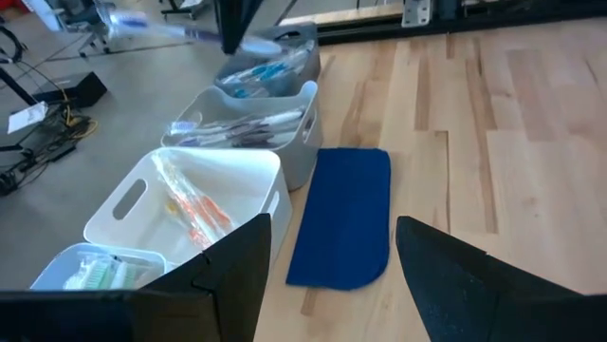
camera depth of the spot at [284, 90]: 50.4 cm
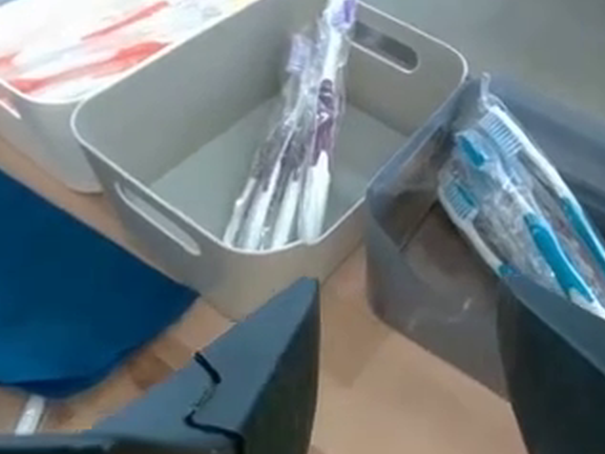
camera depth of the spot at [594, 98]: 180.7 cm
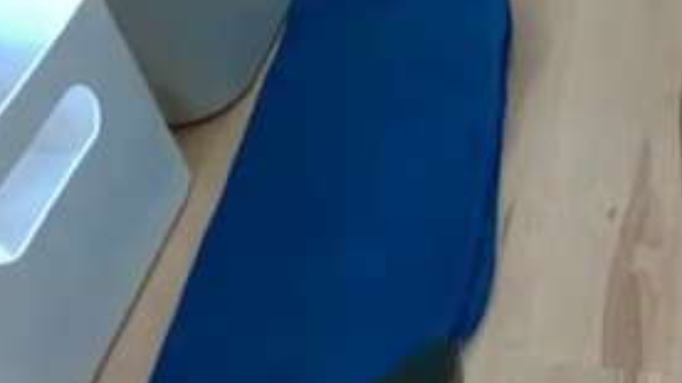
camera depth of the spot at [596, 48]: 28.6 cm
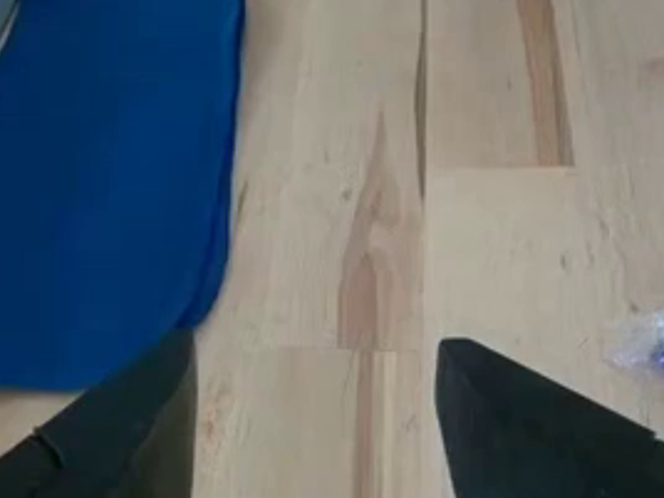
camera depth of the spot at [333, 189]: 24.9 cm
